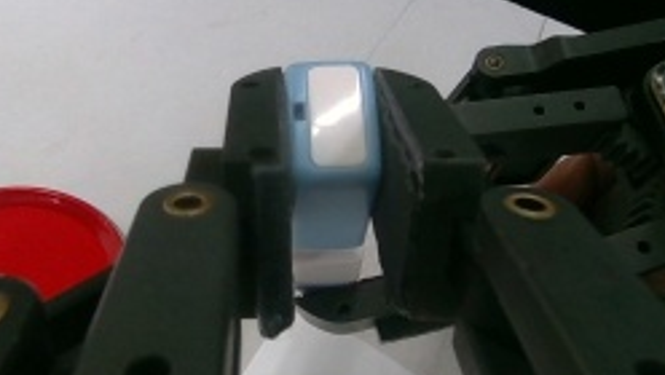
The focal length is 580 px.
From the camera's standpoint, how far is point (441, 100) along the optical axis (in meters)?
0.101

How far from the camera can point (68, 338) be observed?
7.1 cm

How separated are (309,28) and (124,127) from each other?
0.145 m

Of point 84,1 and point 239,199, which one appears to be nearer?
point 239,199

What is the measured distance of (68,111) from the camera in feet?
0.830

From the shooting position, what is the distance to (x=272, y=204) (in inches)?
3.28

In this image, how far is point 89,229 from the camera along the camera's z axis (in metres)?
0.201

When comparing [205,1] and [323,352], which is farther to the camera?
[205,1]

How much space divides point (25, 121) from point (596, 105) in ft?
0.716

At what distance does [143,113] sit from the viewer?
0.870 ft

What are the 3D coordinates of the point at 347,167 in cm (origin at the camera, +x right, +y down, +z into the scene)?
(0.2, -0.3, 9.8)

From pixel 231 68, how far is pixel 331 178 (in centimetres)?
22.5

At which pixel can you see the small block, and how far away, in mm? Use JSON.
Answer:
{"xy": [328, 156], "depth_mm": 98}

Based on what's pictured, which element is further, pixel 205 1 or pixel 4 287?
pixel 205 1

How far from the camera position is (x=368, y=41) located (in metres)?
0.364

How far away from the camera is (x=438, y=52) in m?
0.377

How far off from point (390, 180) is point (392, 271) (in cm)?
1.5

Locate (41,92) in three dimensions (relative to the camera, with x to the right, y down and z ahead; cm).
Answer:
(-13.3, -4.4, 25.5)
